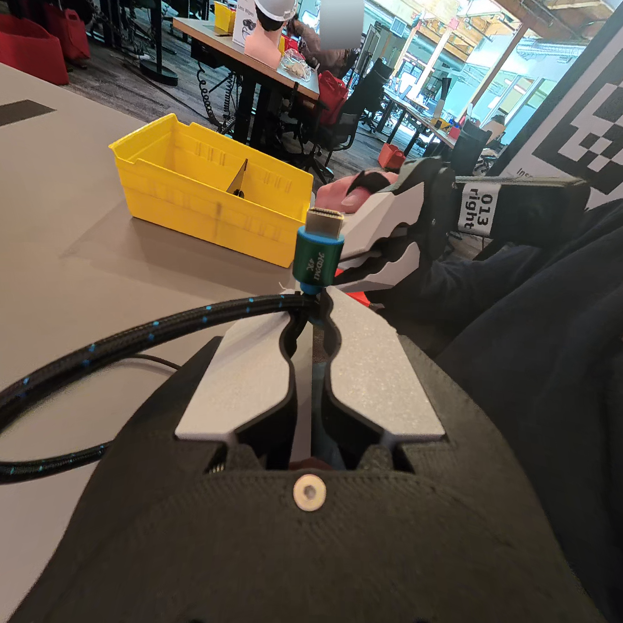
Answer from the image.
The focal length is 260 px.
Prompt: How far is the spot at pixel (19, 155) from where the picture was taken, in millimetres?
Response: Depth: 410 mm.

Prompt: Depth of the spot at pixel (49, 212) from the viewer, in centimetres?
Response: Roughly 36.3 cm.

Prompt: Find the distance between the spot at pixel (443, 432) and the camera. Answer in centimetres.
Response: Estimated at 6.3 cm.

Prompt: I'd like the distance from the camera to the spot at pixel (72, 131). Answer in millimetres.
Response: Around 501 mm.

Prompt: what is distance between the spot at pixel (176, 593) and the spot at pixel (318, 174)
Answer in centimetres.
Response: Looks like 277.6 cm.

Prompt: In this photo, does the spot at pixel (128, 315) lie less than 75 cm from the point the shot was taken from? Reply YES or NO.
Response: YES

